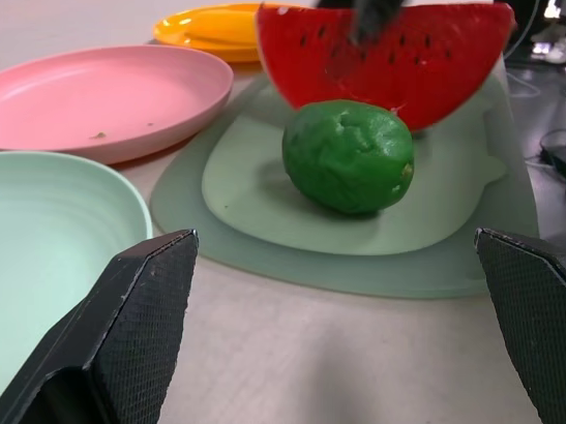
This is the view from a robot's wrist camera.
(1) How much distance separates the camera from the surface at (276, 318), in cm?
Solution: Somewhere near 16.5 cm.
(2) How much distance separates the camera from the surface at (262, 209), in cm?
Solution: Somewhere near 21.3 cm.
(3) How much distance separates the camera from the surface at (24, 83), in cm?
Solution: Somewhere near 33.5 cm.
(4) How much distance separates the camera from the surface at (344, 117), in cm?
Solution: Somewhere near 18.2 cm.
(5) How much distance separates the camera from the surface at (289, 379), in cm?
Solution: Somewhere near 14.4 cm.
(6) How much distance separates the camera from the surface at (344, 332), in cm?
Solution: Somewhere near 15.9 cm.
